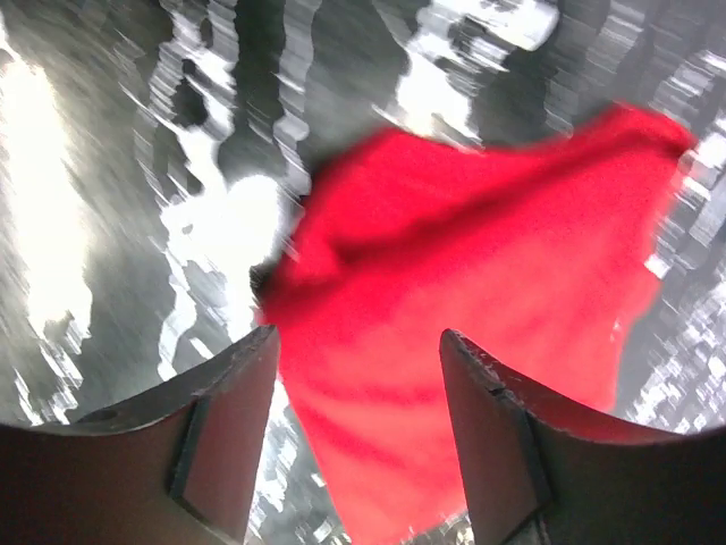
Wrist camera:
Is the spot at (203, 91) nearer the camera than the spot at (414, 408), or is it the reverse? the spot at (203, 91)
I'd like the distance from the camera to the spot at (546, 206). 22.9 cm
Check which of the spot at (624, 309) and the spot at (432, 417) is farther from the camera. the spot at (624, 309)
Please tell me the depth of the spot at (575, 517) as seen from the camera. 6.0 cm
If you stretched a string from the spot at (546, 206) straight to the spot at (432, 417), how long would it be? 13.4 cm
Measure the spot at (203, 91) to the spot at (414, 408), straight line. 19.0 cm
